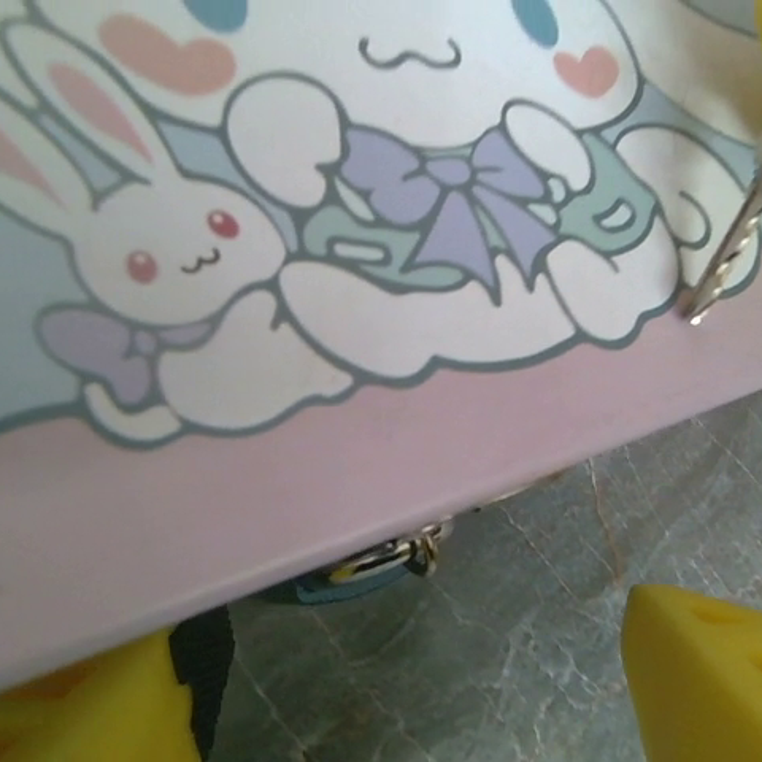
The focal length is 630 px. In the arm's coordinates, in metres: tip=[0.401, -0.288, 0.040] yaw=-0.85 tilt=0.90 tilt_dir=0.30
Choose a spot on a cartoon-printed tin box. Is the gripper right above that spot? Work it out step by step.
Cartoon-printed tin box: pixel (394, 419)
Where the gripper would land: (364, 612)
Offset right in the picture ≈ -0.020 m (measured parallel to the ground, though from here the point appears right of the landing spot)
Offset up in the picture ≈ 0.018 m
Picture right, in the arm's axes = (cos(yaw), sin(yaw)) = (cos(-0.85), sin(-0.85)) = (0.660, -0.751)
Picture up, in the arm's axes = (-sin(yaw), cos(yaw)) = (0.751, 0.660)
Move = offset right · picture right + offset up · picture up = -0.020 · (0.660, -0.751) + 0.018 · (0.751, 0.660) = (0.000, 0.027) m
New position = tip + move = (0.401, -0.288) + (0.000, 0.027) = (0.401, -0.261) m
Length of the move = √(0.000² + 0.027²) = 0.027 m
Lined up (within 0.02 m)? 0.027 ≥ 0.02, so no
